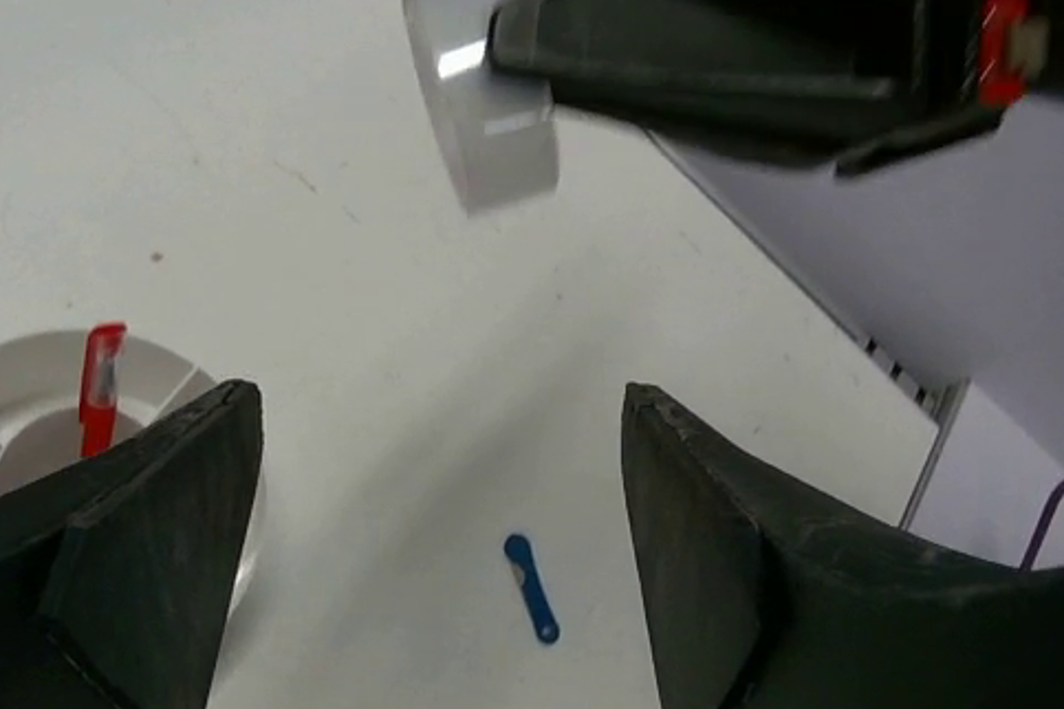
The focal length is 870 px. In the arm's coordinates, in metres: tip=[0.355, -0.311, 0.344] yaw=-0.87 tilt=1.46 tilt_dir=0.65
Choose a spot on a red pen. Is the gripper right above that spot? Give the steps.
Red pen: pixel (104, 340)
Going straight down, the gripper lands at: (172, 677)
Gap right in the image ≈ -0.061 m
Gap up in the image ≈ 0.086 m
Image right, in the arm's axes = (cos(yaw), sin(yaw)) = (cos(-0.87), sin(-0.87)) = (0.645, -0.764)
Image up, in the arm's axes = (-sin(yaw), cos(yaw)) = (0.764, 0.645)
Move = gap right · image right + gap up · image up = -0.061 · (0.645, -0.764) + 0.086 · (0.764, 0.645) = (0.026, 0.102) m
Goal = tip + move = (0.355, -0.311) + (0.026, 0.102) = (0.381, -0.209) m
Distance to move = √(0.026² + 0.102²) = 0.105 m
Lined up (within 0.02 m)? 0.105 ≥ 0.02, so no
